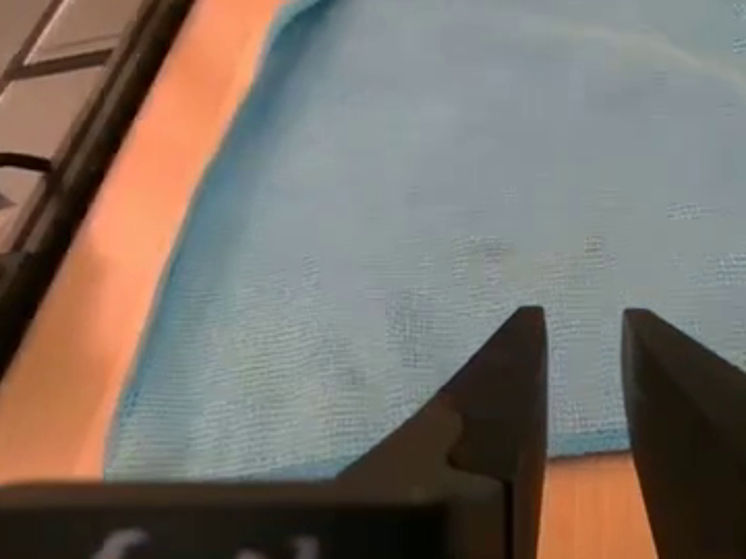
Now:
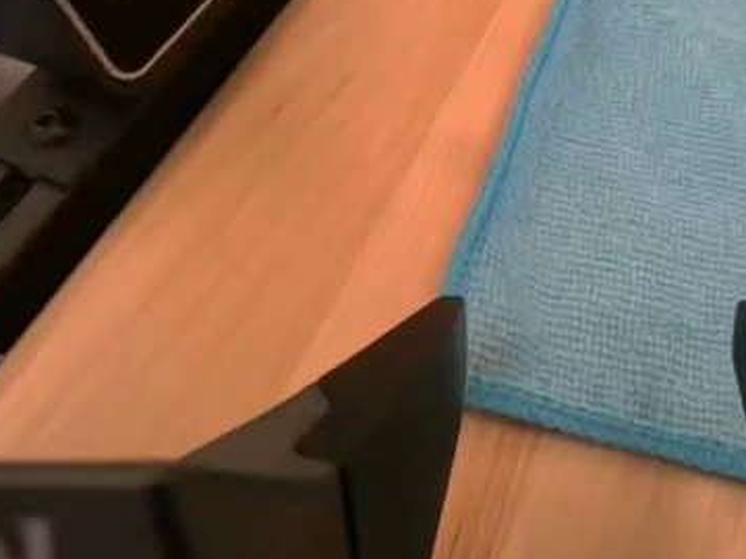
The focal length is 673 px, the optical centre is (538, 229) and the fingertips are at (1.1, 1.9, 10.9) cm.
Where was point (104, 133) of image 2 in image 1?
out of view
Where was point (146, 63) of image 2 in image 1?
out of view
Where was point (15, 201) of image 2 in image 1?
out of view
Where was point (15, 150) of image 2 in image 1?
out of view
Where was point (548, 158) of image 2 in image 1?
[186, 320]
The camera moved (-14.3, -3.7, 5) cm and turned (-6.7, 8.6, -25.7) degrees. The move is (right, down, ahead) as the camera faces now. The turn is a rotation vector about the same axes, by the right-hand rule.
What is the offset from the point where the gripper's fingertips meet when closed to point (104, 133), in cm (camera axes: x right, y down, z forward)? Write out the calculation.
Match in image 1: out of view, so can't triangulate
Depth by eye ≈ 13.0 cm
Right of the camera = (x - centre x) × depth / focal length = (104 - 538) × 13.0 / 673 = -8.4 cm
Down from the camera = (y - centre y) × depth / focal length = (133 - 229) × 13.0 / 673 = -1.9 cm
From the fingertips = (right, down, depth) - fingertips = (-8.4, -1.9, 13.0) - (1.1, 1.9, 10.9) = (-9.5, -3.8, 2.1) cm
If I closed now, would that point be between the fingertips? no
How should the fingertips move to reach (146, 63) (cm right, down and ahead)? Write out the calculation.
Match in image 1: out of view, so can't triangulate
Depth by eye ≈ 12.0 cm
Right of the camera = (x - centre x) × depth / focal length = (146 - 538) × 12.0 / 673 = -7.0 cm
Down from the camera = (y - centre y) × depth / focal length = (63 - 229) × 12.0 / 673 = -3.0 cm
From the fingertips = (right, down, depth) - fingertips = (-7.0, -3.0, 12.0) - (1.1, 1.9, 10.9) = (-8.1, -4.9, 1.1) cm
If I closed now, would that point be between the fingertips? no
